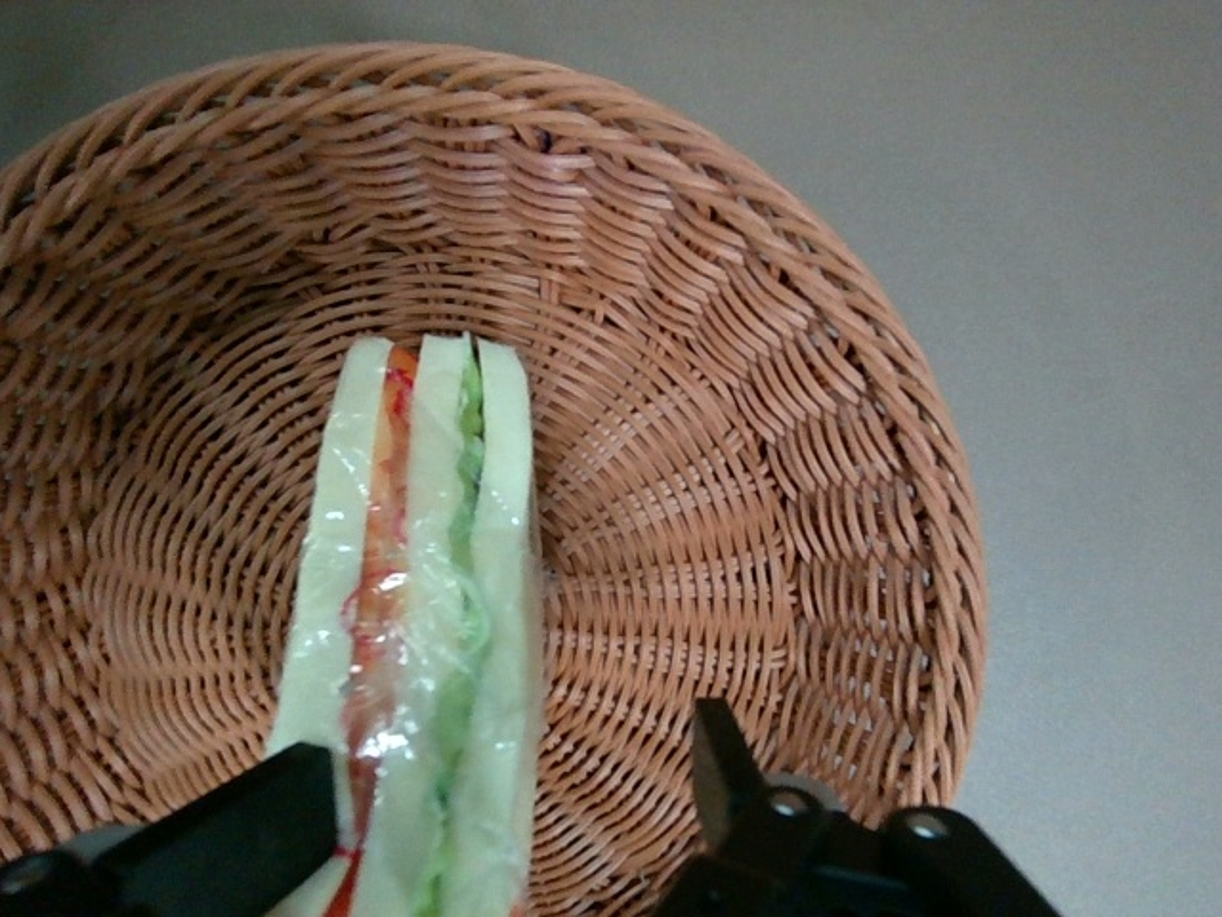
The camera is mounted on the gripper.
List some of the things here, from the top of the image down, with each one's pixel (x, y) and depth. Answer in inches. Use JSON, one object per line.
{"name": "brown wicker basket", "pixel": [753, 478], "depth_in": 8.8}
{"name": "wrapped sandwich", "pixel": [415, 646], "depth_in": 6.2}

